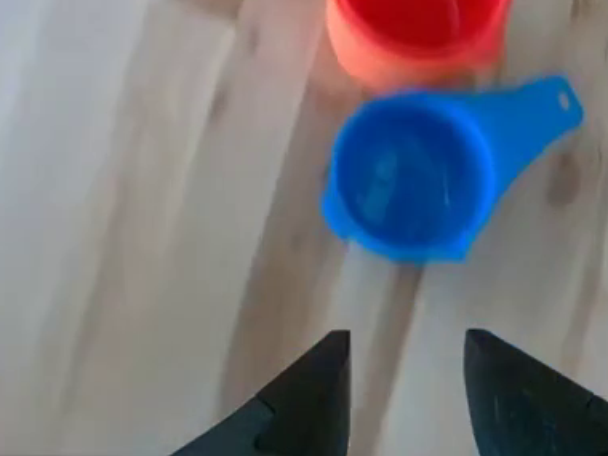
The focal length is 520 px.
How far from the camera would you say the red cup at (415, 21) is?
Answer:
About 27.7 cm from the camera.
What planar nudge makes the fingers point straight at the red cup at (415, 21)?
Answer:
That's 1.5 cm to the right and 8.4 cm up.
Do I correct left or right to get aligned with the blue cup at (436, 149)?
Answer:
Right, as far as I can tell.
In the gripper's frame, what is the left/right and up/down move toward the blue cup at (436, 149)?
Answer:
The in-plane displacement from the gripper axis to the blue cup at (436, 149) amounts to 2.5 cm to the right and 2.0 cm up.
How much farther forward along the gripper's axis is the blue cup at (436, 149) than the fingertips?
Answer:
Roughly 17.4 cm.
